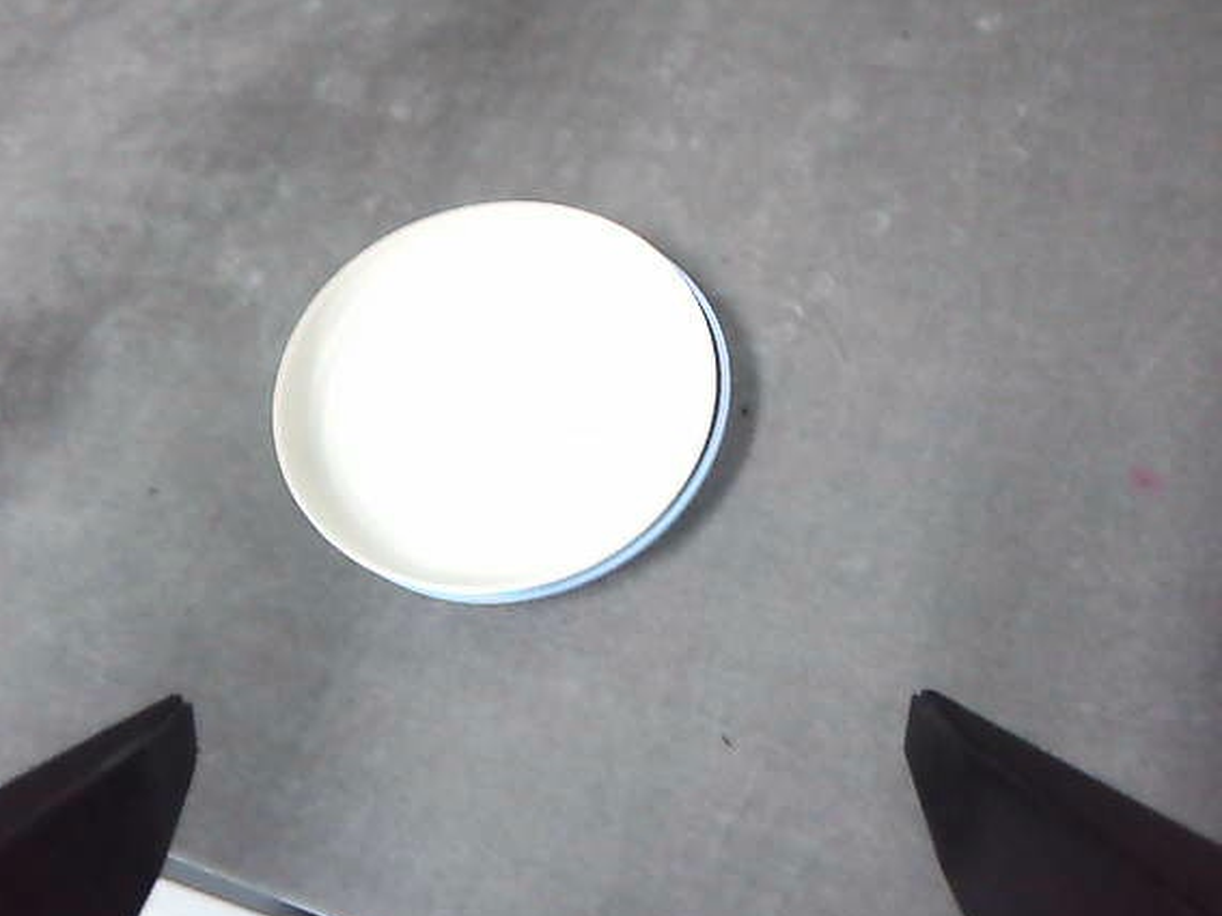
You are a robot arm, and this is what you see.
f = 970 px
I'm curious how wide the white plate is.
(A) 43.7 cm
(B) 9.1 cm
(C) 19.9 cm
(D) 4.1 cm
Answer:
C
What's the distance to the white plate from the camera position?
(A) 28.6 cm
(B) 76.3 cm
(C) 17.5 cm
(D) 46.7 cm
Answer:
D
